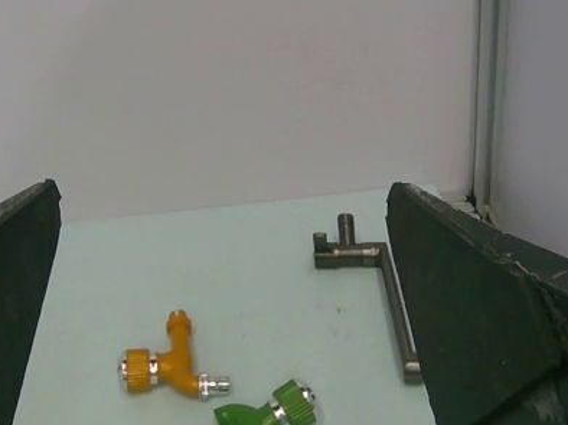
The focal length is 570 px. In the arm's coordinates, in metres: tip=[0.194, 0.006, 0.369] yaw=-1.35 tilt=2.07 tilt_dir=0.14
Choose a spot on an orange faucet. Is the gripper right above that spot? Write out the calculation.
Orange faucet: at (142, 370)
Spot straight below the gripper: below the picture
Offset right in the picture ≈ -0.130 m
Offset up in the picture ≈ 0.272 m
Picture right, in the arm's axes = (cos(yaw), sin(yaw)) = (cos(-1.35), sin(-1.35)) = (0.219, -0.976)
Picture up, in the arm's axes = (-sin(yaw), cos(yaw)) = (0.976, 0.219)
Move = offset right × picture right + offset up × picture up = -0.130 × (0.219, -0.976) + 0.272 × (0.976, 0.219) = (0.237, 0.186) m
Target = tip + move = (0.194, 0.006) + (0.237, 0.186) = (0.431, 0.192) m
Distance to move = √(0.237² + 0.186²) = 0.301 m
Lined up (within 0.02 m)? 0.301 ≥ 0.02, so no
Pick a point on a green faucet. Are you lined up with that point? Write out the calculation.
Green faucet: at (289, 411)
Spot straight below the gripper: below the picture
Offset right in the picture ≈ 0.003 m
Offset up in the picture ≈ 0.214 m
Picture right, in the arm's axes = (cos(yaw), sin(yaw)) = (cos(-1.35), sin(-1.35)) = (0.219, -0.976)
Picture up, in the arm's axes = (-sin(yaw), cos(yaw)) = (0.976, 0.219)
Move = offset right × picture right + offset up × picture up = 0.003 × (0.219, -0.976) + 0.214 × (0.976, 0.219) = (0.210, 0.044) m
Target = tip + move = (0.194, 0.006) + (0.210, 0.044) = (0.404, 0.050) m
Distance to move = √(0.210² + 0.044²) = 0.215 m
Lined up (within 0.02 m)? 0.215 ≥ 0.02, so no
